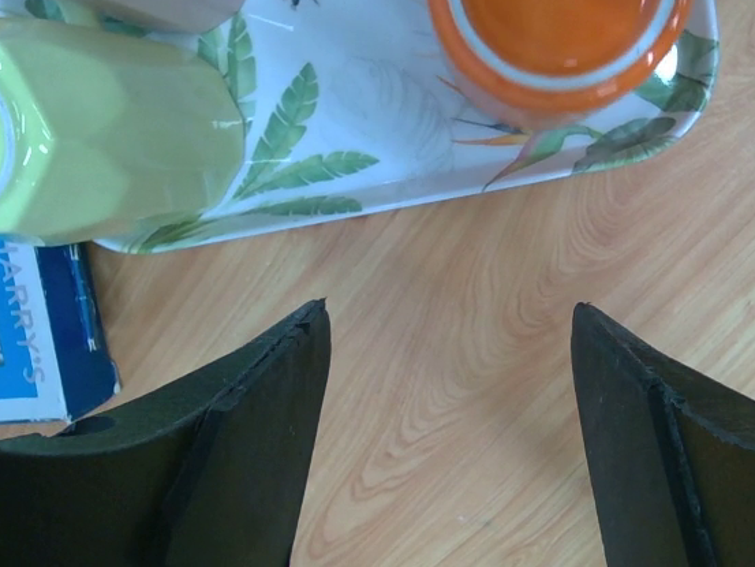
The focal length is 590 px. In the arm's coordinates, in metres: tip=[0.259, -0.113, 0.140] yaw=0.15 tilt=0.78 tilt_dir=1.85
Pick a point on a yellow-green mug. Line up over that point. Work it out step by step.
Yellow-green mug: at (55, 129)
Spot straight below the gripper: (482, 250)
Offset right in the image ≈ -0.120 m
Offset up in the image ≈ 0.048 m
Image right, in the arm's axes = (cos(yaw), sin(yaw)) = (cos(0.15), sin(0.15)) = (0.989, 0.149)
Image up, in the arm's axes = (-sin(yaw), cos(yaw)) = (-0.149, 0.989)
Move = offset right × image right + offset up × image up = -0.120 × (0.989, 0.149) + 0.048 × (-0.149, 0.989) = (-0.126, 0.030) m
New position = tip + move = (0.259, -0.113) + (-0.126, 0.030) = (0.133, -0.083) m
Distance to move = √((-0.126)² + 0.030²) = 0.130 m
Lined up already (within 0.02 m)? 0.130 ≥ 0.02, so no
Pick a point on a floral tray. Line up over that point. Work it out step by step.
Floral tray: at (369, 140)
Spot straight below the gripper: (482, 250)
Offset right in the image ≈ -0.053 m
Offset up in the image ≈ 0.051 m
Image right, in the arm's axes = (cos(yaw), sin(yaw)) = (cos(0.15), sin(0.15)) = (0.989, 0.149)
Image up, in the arm's axes = (-sin(yaw), cos(yaw)) = (-0.149, 0.989)
Move = offset right × image right + offset up × image up = -0.053 × (0.989, 0.149) + 0.051 × (-0.149, 0.989) = (-0.060, 0.043) m
New position = tip + move = (0.259, -0.113) + (-0.060, 0.043) = (0.199, -0.070) m
Distance to move = √((-0.060)² + 0.043²) = 0.074 m
Lined up already (within 0.02 m)? 0.074 ≥ 0.02, so no
